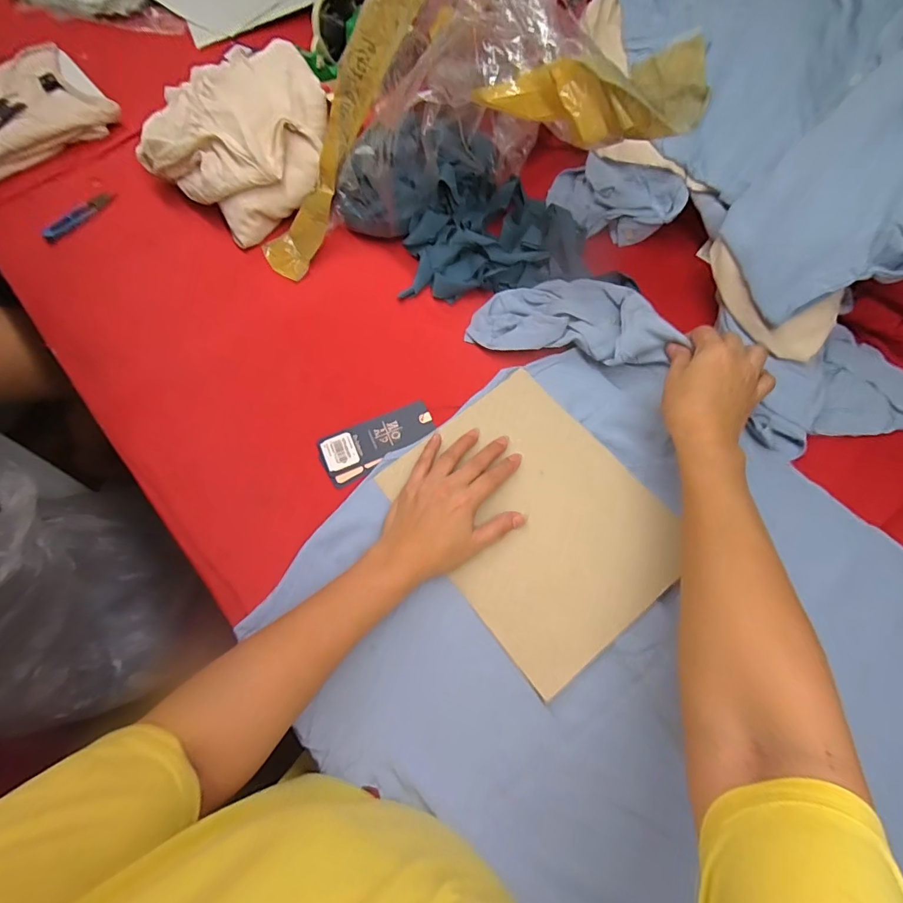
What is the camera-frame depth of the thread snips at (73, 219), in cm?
58.5
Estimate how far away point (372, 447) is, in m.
0.466
